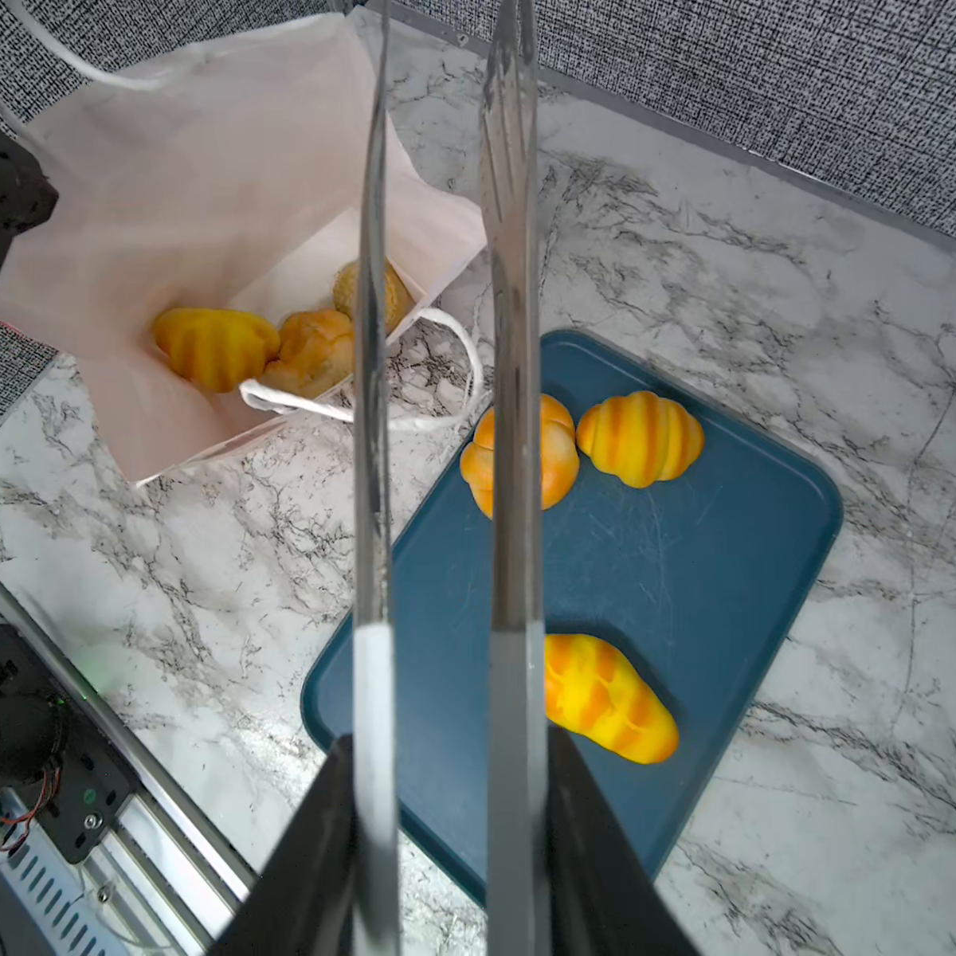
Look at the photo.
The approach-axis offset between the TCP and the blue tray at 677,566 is 27.5 cm.
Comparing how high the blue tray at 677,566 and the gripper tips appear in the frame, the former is higher.
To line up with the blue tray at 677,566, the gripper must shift right.
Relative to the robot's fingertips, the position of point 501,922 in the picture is lower.
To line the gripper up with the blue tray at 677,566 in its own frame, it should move 17.4 cm to the right and 16.1 cm down.
